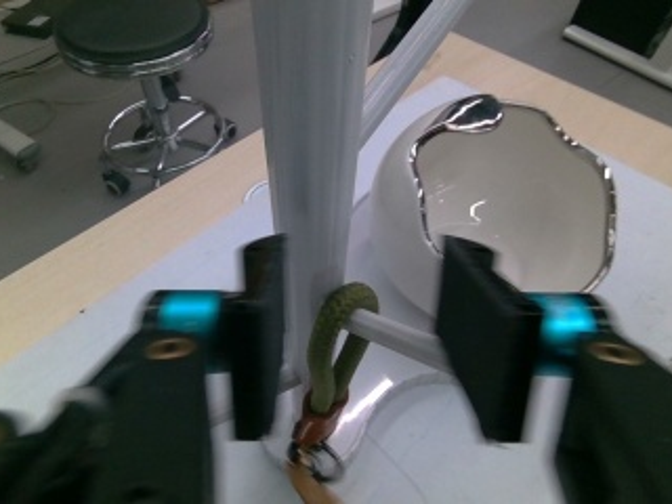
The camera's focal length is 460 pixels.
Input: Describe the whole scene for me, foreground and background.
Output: A dark two-fingered gripper with blue patches reaches toward a grey-white stand on a table, where a green cord loop with a brown end hangs on a side arm. A white bowl with a wavy silver rim sits behind it to the right. In the background there's a round black stool on a chrome wheeled base, standing on a grey floor.
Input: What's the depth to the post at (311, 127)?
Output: 2.9 inches
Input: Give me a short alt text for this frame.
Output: Gripper facing green cord loop on stand
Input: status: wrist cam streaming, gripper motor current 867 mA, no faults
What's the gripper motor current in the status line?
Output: 867 mA
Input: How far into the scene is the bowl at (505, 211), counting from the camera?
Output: 11.7 inches
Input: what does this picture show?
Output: A robot gripper's view of a green cord loop hung on a pale metal stand, with a white silver-rimmed bowl next to it on a table.
